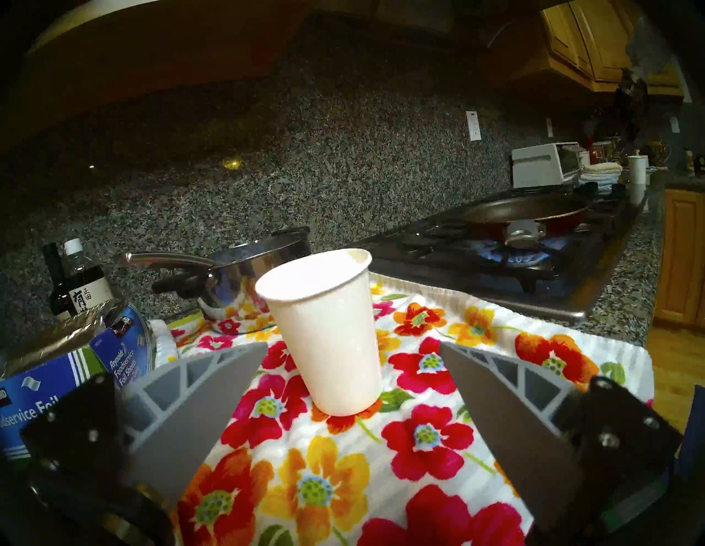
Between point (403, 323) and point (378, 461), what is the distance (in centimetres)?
16.4

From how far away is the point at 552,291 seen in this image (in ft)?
0.901

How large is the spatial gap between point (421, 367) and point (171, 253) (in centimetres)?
27.3

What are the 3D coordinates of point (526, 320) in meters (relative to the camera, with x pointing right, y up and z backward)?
(0.153, -0.040, -0.220)

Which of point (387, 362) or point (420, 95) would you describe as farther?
point (420, 95)

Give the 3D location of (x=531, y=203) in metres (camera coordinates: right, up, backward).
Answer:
(0.348, 0.137, -0.484)

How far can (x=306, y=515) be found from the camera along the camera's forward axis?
0.122 metres

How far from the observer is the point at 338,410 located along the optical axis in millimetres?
188

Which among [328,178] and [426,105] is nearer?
[328,178]

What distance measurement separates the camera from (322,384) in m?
0.179

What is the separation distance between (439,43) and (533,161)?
23.79 inches

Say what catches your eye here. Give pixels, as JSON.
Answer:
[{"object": "white water cup", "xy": [328, 335]}, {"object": "pot", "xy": [526, 214]}]

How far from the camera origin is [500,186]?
1.092m

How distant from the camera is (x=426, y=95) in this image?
81.1 centimetres

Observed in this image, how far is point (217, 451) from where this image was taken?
0.576ft

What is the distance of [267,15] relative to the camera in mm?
358

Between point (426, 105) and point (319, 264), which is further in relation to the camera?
point (426, 105)

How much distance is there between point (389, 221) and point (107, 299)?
2.278 feet
